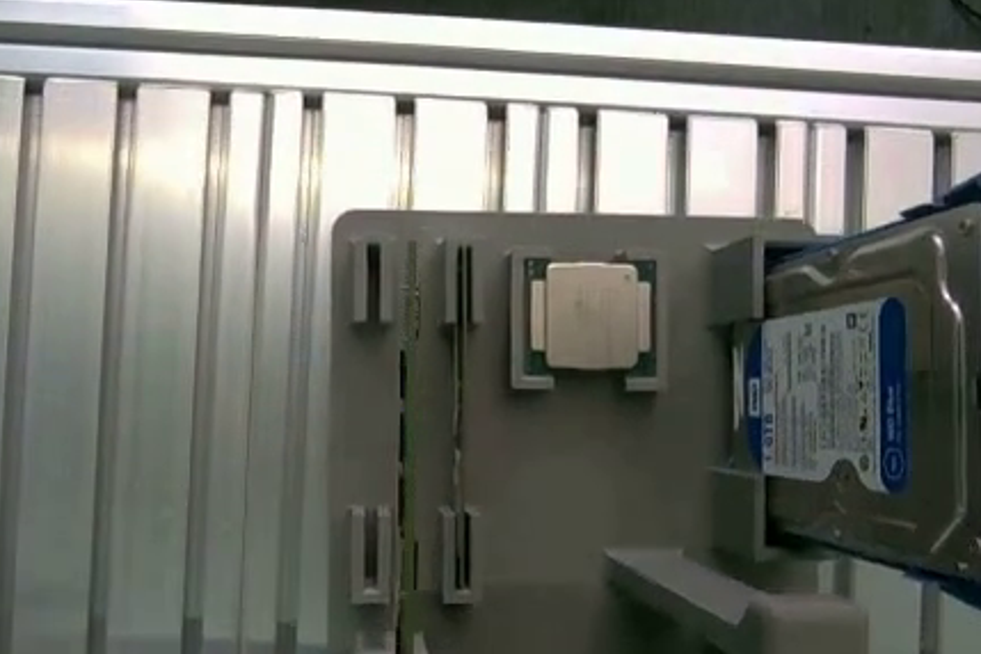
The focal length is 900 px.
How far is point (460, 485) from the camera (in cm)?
36.8
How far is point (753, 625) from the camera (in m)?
0.250
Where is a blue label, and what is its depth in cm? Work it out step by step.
Position in the image: (895, 314)
Endpoints: (891, 298), (894, 490)
Size in the image = sqrt((894 - 891)**2 + (490 - 298)**2) = 192 px
Real size ~ 5.8 cm
Depth = focal length * real size / size in the image = 900 * 5.8 / 192 = 27.2 cm
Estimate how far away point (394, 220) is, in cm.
38.0
